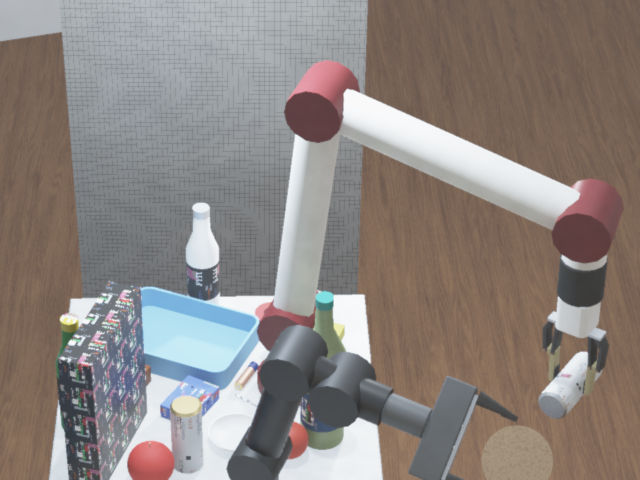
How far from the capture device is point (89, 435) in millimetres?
2836

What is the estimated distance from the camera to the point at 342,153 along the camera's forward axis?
3.516m

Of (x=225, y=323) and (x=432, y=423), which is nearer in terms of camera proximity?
(x=432, y=423)

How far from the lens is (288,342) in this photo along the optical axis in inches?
102.04

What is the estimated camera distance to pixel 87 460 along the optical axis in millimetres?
2871

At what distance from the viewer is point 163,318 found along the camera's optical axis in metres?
3.285

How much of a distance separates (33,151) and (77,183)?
1910 millimetres

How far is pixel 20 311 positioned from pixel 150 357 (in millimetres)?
1691

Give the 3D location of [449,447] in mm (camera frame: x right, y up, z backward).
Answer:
(190, -304, -2569)

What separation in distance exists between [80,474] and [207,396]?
0.940 feet

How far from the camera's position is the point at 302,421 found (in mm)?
2994

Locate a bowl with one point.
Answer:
[229,430]

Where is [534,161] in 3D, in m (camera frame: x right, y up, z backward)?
(0.659, 0.241, -5.392)

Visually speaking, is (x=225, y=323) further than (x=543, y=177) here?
Yes

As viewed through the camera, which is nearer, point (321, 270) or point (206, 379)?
point (206, 379)

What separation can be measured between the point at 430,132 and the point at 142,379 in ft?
2.250

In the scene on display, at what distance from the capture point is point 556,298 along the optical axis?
4.835m

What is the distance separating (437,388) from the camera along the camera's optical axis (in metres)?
4.520
